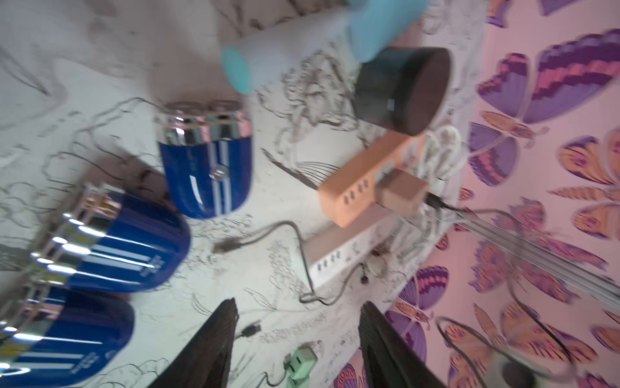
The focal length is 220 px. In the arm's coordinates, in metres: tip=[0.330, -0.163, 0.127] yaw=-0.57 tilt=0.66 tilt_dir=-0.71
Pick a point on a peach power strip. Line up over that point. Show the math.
Peach power strip: pixel (347, 190)
Going straight down, the gripper lands at: (224, 212)
Error right in the image ≈ 0.128 m
Error up in the image ≈ -0.029 m (measured parallel to the ground, though from here the point appears above the landing spot)
Image right, in the arm's axes = (cos(yaw), sin(yaw)) = (cos(-0.57), sin(-0.57)) = (0.842, -0.540)
Image up, in the arm's axes = (-sin(yaw), cos(yaw)) = (0.540, 0.842)
Move = error right * image right + error up * image up = 0.128 * (0.842, -0.540) + (-0.029) * (0.540, 0.842) = (0.092, -0.094) m
Goal = tip + move = (0.330, -0.163) + (0.092, -0.094) = (0.422, -0.257) m
Length of the move = sqrt(0.092^2 + (-0.094)^2) = 0.132 m
Lined up to begin with (within 0.02 m)? 0.132 >= 0.02, so no
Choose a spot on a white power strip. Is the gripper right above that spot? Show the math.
White power strip: pixel (341, 247)
Going straight down, the gripper lands at: (224, 212)
Error right in the image ≈ 0.128 m
Error up in the image ≈ -0.107 m
Image right, in the arm's axes = (cos(yaw), sin(yaw)) = (cos(-0.57), sin(-0.57)) = (0.842, -0.540)
Image up, in the arm's axes = (-sin(yaw), cos(yaw)) = (0.540, 0.842)
Move = error right * image right + error up * image up = 0.128 * (0.842, -0.540) + (-0.107) * (0.540, 0.842) = (0.050, -0.159) m
Goal = tip + move = (0.330, -0.163) + (0.050, -0.159) = (0.380, -0.322) m
Length of the move = sqrt(0.050^2 + (-0.159)^2) = 0.167 m
Lined up (within 0.02 m)? 0.167 >= 0.02, so no
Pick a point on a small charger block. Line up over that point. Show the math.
Small charger block: pixel (304, 359)
Going straight down, the gripper lands at: (224, 212)
Error right in the image ≈ 0.085 m
Error up in the image ≈ -0.351 m
Image right, in the arm's axes = (cos(yaw), sin(yaw)) = (cos(-0.57), sin(-0.57)) = (0.842, -0.540)
Image up, in the arm's axes = (-sin(yaw), cos(yaw)) = (0.540, 0.842)
Move = error right * image right + error up * image up = 0.085 * (0.842, -0.540) + (-0.351) * (0.540, 0.842) = (-0.118, -0.341) m
Goal = tip + move = (0.330, -0.163) + (-0.118, -0.341) = (0.212, -0.504) m
Length of the move = sqrt((-0.118)^2 + (-0.341)^2) = 0.361 m
Lined up to begin with (within 0.02 m)? 0.361 >= 0.02, so no
